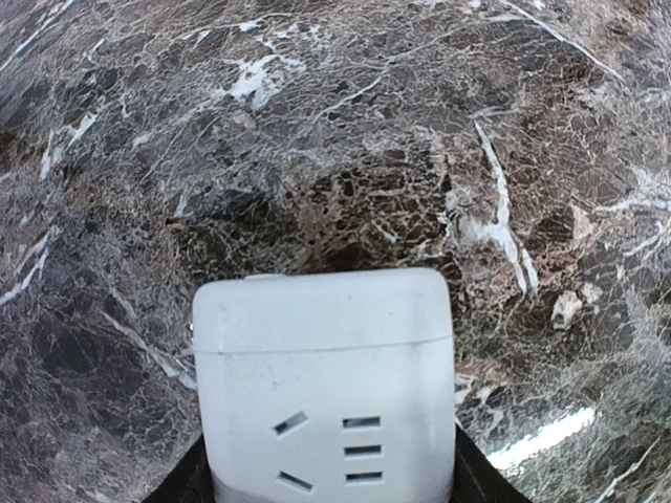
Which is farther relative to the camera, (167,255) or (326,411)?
(167,255)

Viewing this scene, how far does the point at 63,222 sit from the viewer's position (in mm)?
138

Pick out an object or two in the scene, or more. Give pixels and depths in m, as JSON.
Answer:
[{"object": "white cube-shaped plug", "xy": [325, 389], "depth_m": 0.068}]

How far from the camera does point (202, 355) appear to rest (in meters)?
0.072

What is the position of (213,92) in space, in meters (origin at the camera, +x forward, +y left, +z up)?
(0.141, 0.050, 0.070)

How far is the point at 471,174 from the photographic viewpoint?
13.0cm

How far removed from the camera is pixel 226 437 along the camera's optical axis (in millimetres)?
69

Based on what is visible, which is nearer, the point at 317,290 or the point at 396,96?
the point at 317,290

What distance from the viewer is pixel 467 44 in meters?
0.138

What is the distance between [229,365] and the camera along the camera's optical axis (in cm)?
7.1

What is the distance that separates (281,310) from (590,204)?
0.452 feet

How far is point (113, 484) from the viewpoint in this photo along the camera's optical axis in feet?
0.393

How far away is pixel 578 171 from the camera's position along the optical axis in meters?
0.127

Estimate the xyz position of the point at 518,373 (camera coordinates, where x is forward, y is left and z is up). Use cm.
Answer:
(11.8, -7.3, -4.6)

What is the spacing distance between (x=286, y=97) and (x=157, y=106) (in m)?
0.061

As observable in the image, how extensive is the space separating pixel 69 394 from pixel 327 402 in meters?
0.136

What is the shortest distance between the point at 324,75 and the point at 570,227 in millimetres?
121

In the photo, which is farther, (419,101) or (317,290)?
(419,101)
